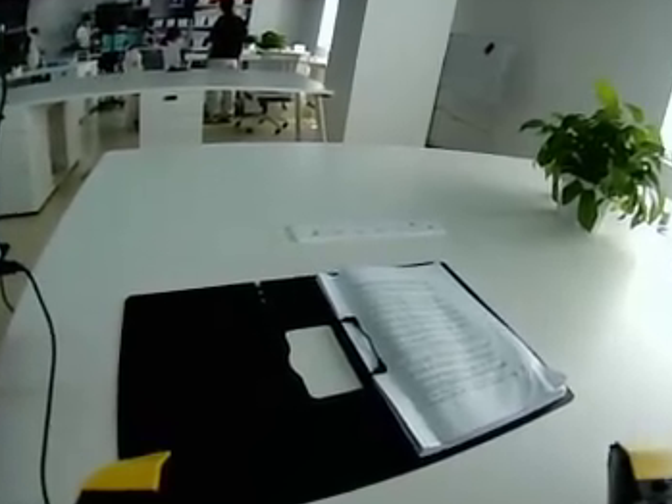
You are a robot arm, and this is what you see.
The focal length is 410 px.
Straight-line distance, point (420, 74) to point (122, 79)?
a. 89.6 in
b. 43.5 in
a
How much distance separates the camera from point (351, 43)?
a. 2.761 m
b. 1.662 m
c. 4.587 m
a
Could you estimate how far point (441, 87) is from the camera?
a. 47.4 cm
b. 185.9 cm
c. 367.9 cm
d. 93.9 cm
c
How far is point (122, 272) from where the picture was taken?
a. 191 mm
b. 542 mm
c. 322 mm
b
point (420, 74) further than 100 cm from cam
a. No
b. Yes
b
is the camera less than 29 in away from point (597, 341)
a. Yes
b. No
a
